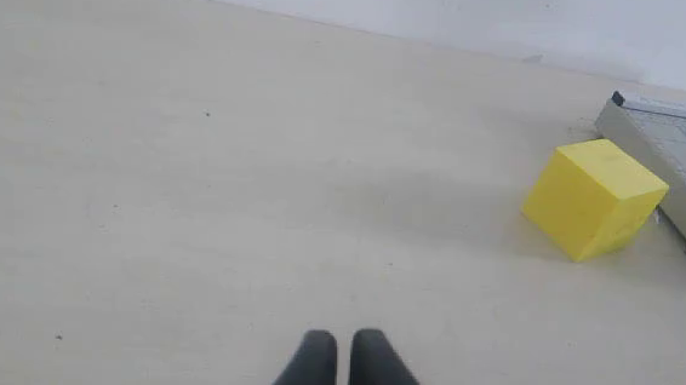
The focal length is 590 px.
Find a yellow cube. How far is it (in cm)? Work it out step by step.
Pixel: (595, 197)
Endpoints: (556, 244), (626, 153)
Span in pixels = √((626 - 556)² + (244 - 153)²) = 115 px
True span ≈ 8.6 cm
Distance from the camera = focal length × true span / span in pixels = 590 × 8.6 / 115 = 44.1 cm
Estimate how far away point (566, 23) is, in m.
0.669
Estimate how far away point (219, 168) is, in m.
0.402
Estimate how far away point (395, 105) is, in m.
0.534
